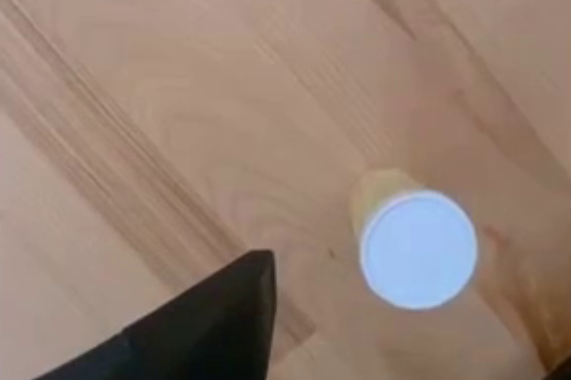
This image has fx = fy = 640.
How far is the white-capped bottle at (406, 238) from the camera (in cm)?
13.6
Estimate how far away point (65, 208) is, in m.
0.19
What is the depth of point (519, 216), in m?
0.20
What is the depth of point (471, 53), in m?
0.20
